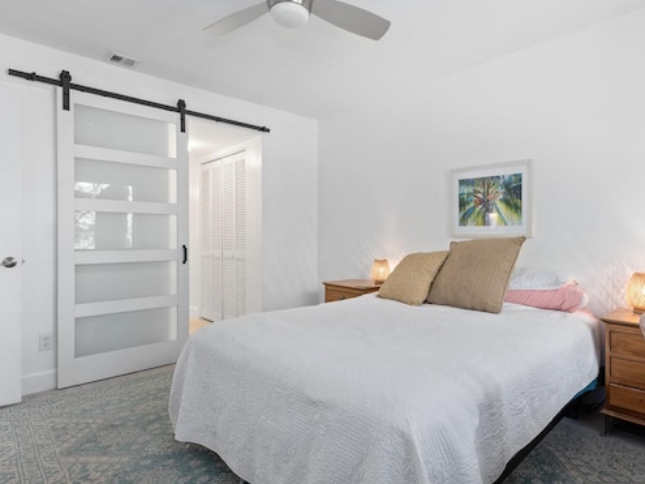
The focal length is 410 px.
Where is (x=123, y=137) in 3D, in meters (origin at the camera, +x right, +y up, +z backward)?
(-1.66, 0.88, -3.54)

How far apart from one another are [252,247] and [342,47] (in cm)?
241

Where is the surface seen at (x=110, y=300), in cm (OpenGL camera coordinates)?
(-172, -48, -346)

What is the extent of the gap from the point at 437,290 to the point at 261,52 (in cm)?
220

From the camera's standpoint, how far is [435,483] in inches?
45.2

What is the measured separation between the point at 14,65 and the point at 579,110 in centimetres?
396

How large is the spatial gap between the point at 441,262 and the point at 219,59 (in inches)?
91.5

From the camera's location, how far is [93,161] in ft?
11.1

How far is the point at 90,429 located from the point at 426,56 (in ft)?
11.0

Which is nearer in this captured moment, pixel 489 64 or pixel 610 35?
pixel 610 35

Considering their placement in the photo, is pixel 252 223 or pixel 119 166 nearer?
pixel 119 166

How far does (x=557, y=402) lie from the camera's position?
5.87 ft

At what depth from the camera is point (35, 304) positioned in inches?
124

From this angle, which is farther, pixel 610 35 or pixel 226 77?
pixel 226 77

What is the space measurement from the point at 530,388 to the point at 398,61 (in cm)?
258

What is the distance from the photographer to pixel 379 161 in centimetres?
409

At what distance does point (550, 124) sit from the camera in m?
2.82

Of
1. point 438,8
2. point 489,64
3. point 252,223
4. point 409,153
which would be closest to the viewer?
point 438,8

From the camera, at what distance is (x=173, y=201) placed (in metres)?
3.78

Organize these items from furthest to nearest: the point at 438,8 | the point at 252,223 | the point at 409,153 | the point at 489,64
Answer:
the point at 252,223
the point at 409,153
the point at 489,64
the point at 438,8

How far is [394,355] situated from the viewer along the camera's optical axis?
1.61 m

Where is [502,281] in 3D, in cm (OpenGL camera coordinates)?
(113, -24, -249)

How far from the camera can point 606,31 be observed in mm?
2528
